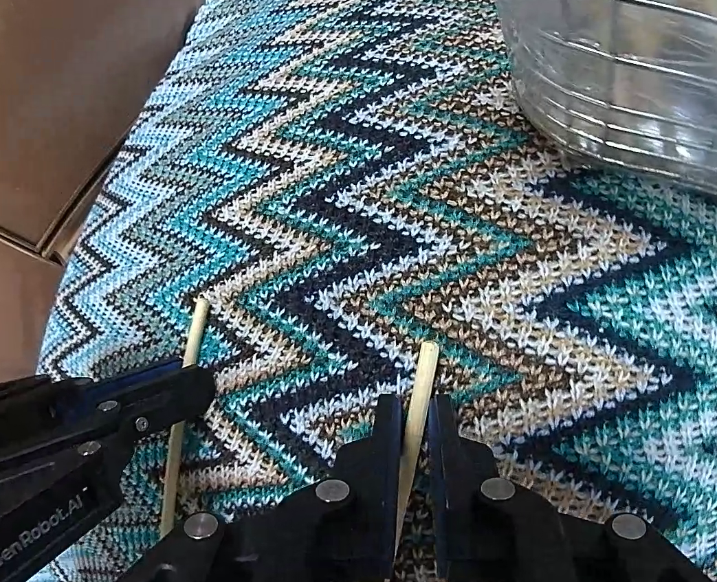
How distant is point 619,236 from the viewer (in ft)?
0.367

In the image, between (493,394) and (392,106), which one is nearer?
(493,394)

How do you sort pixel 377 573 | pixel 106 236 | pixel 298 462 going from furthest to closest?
pixel 106 236
pixel 298 462
pixel 377 573

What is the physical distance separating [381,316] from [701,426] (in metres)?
0.106

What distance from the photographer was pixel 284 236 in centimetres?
16.3

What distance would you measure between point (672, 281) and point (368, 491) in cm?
10.4

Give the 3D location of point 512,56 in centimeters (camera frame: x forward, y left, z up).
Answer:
(11.8, -4.8, 7.8)

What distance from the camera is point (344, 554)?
62 mm

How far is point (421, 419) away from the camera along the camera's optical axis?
119 millimetres

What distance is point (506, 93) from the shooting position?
0.143 m

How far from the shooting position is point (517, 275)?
0.122 metres

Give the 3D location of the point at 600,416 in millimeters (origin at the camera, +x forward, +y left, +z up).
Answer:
(100, -67, -35)

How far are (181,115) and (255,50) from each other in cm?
6.0

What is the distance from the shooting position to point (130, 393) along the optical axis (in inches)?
5.04

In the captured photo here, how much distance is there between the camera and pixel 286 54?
8.09 inches

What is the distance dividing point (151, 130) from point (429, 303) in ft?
0.737

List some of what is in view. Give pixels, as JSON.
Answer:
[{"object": "clear ribbed glass bowl", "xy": [700, 58]}]

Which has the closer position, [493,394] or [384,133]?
[493,394]
